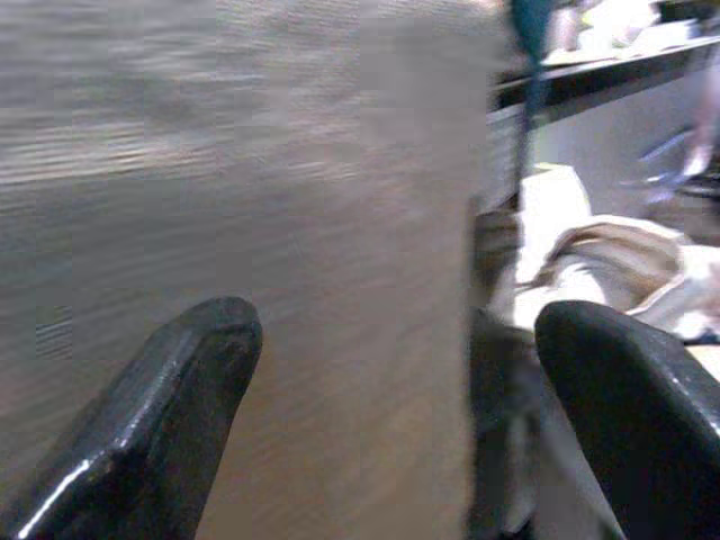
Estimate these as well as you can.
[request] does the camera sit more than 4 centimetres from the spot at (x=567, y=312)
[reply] Yes.
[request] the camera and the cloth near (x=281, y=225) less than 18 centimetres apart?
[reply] Yes.
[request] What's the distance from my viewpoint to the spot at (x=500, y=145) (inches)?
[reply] 10.4 inches.
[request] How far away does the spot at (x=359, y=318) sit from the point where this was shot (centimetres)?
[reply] 18.1 centimetres.
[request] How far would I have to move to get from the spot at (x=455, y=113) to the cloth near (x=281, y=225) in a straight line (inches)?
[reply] 4.1 inches.
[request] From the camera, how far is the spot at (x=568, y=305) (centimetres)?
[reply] 9.3 centimetres.
